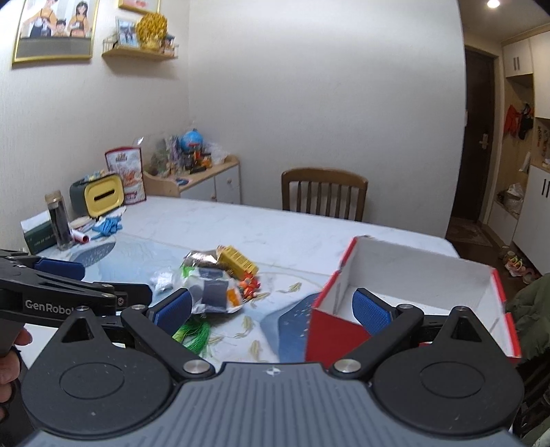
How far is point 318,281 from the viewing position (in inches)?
19.90

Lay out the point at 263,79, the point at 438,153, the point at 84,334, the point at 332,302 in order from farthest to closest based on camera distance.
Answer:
the point at 263,79, the point at 438,153, the point at 332,302, the point at 84,334

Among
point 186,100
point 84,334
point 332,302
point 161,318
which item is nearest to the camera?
point 84,334

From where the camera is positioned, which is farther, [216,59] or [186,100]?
[186,100]

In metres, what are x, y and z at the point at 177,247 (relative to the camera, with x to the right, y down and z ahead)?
(-0.245, 0.045, 0.631)

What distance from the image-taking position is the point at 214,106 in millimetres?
1405

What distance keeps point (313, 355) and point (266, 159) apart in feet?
4.203

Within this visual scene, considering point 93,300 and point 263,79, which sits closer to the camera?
point 93,300

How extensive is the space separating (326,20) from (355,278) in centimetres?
133.5

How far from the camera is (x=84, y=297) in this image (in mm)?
100

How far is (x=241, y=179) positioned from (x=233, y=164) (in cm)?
14.6

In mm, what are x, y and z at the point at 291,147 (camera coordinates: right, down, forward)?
(102, -457, 1383)

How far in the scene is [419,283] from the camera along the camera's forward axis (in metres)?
0.406

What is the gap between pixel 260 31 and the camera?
1.135 meters

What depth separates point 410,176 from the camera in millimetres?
1235

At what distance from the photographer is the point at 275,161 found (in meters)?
1.443

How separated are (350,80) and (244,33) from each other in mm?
671

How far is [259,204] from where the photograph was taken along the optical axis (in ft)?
5.213

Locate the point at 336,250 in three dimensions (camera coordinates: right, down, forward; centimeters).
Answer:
(15.3, 5.1, 61.0)

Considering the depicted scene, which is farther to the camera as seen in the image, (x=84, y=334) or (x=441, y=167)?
(x=441, y=167)

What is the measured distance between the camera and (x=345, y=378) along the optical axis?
52mm

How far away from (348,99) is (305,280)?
1081 mm

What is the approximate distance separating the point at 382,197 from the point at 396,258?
3.363ft
